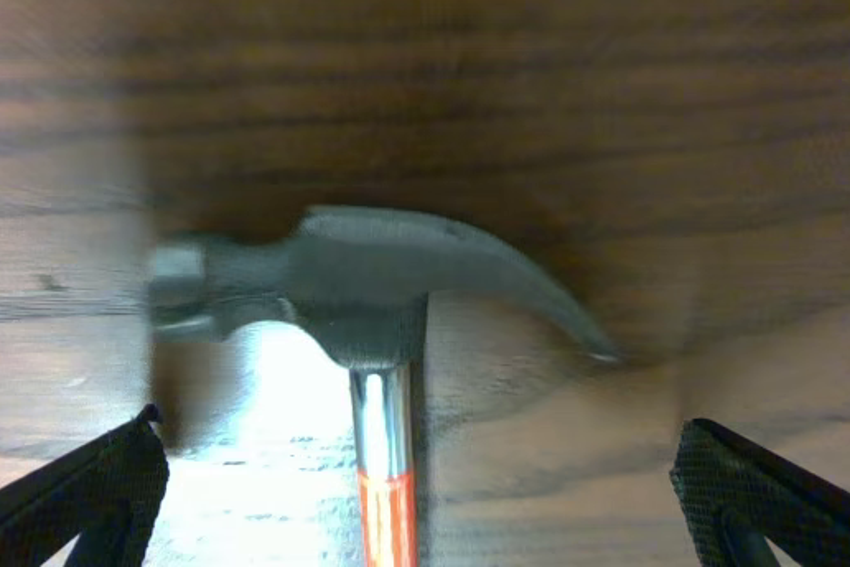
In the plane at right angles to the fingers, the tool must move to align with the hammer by 0.4 inches to the left and 1.5 inches up.
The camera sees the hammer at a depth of 2.9 inches.
